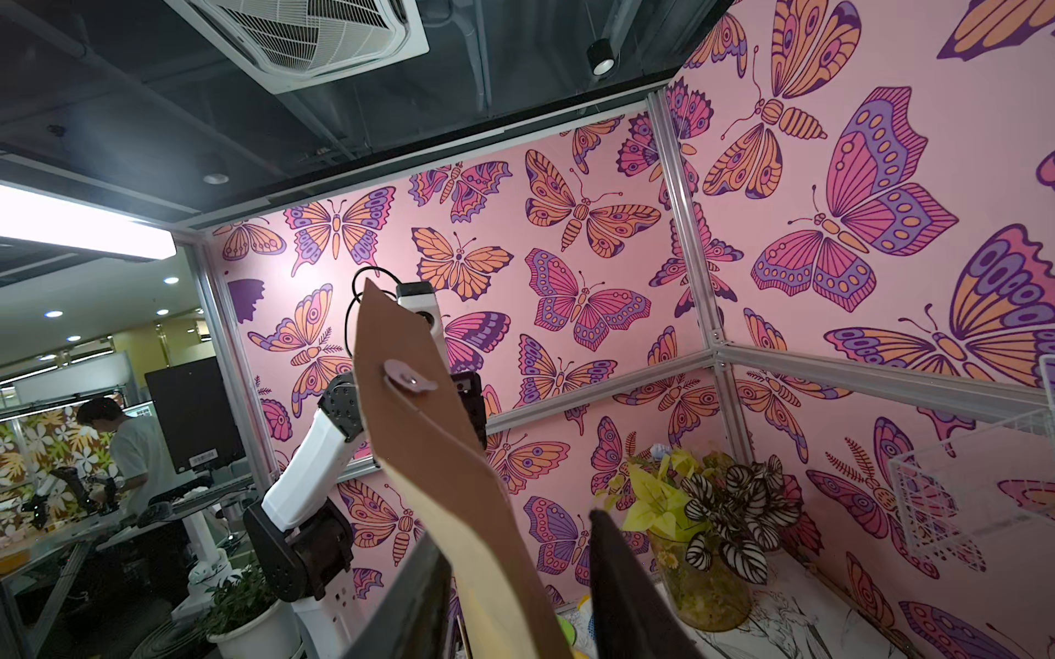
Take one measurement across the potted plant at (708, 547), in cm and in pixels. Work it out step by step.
Real size: about 29.4 cm
Edges: (702, 629), (717, 452)
Apparent size = sqrt((717 - 702)^2 + (629 - 452)^2) = 178 px
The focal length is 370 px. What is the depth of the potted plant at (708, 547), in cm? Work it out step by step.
Depth = focal length * real size / apparent size = 370 * 29.4 / 178 = 61.1 cm
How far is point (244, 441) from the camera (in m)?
0.786
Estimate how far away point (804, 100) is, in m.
0.497
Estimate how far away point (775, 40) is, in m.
0.516
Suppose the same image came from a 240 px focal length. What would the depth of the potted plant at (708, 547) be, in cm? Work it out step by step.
Depth = focal length * real size / apparent size = 240 * 29.4 / 178 = 39.6 cm
